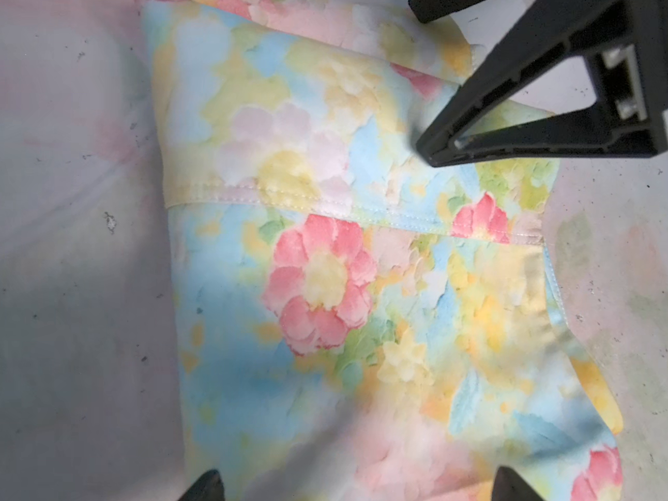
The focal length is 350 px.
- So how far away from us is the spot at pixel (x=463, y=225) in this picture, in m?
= 0.155
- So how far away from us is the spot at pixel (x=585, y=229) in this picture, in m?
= 0.223
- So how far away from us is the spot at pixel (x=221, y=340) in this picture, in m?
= 0.115
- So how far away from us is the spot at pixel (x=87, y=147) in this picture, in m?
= 0.152
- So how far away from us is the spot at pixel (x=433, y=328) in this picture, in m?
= 0.141
